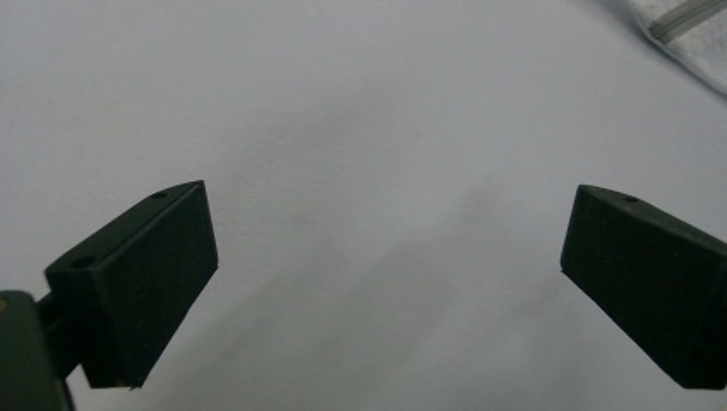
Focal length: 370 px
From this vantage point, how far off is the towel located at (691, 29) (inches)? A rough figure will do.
around 7 in

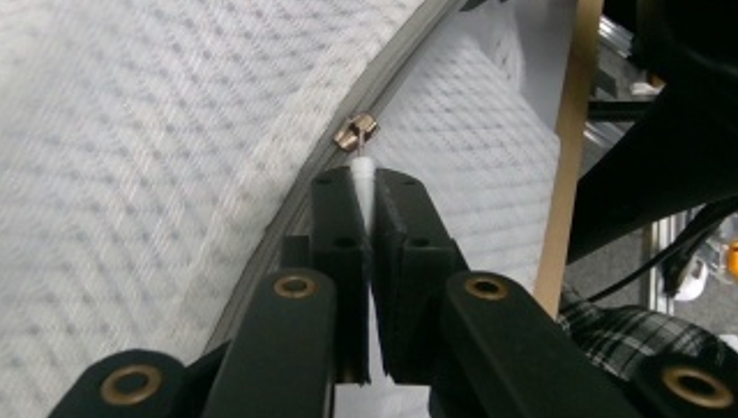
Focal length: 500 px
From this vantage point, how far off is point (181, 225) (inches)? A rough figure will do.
around 5 in

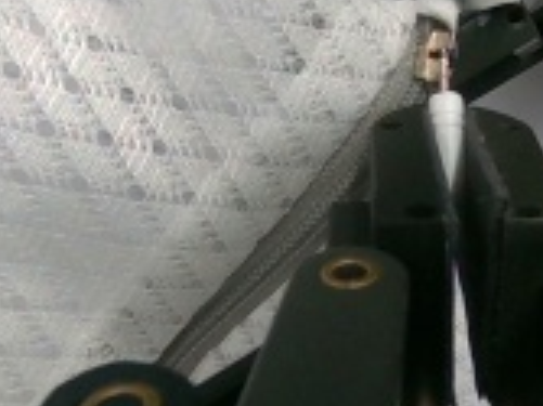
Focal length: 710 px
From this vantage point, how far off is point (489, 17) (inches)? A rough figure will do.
around 5 in

